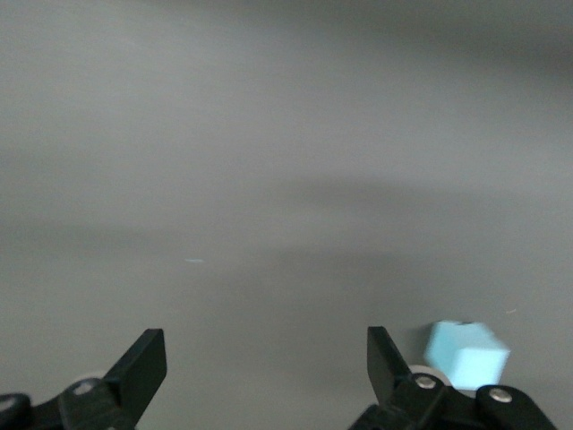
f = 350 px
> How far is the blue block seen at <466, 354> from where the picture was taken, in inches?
16.5 in
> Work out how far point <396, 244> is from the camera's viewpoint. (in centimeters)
42.9 cm
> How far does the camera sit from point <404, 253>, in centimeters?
43.3 cm
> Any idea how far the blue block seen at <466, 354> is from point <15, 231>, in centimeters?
55.3 cm
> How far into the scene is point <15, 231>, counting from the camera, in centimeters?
39.6 cm
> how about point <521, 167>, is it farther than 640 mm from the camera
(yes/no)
no
